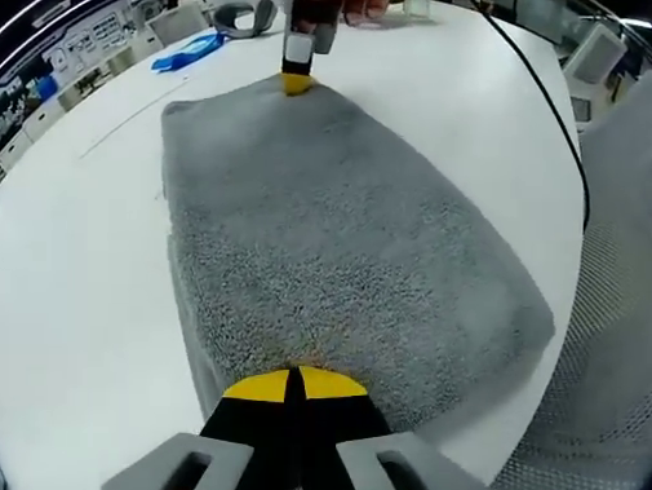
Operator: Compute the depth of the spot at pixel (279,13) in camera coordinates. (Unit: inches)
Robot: 29 in or so.
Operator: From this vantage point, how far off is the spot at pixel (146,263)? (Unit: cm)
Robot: 16 cm from the camera.
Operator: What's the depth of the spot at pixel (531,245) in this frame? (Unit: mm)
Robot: Somewhere near 154 mm.
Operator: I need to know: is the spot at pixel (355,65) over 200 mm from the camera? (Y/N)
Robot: Y
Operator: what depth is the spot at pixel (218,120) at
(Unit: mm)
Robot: It's 225 mm away.
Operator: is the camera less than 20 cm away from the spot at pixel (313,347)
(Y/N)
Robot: Y
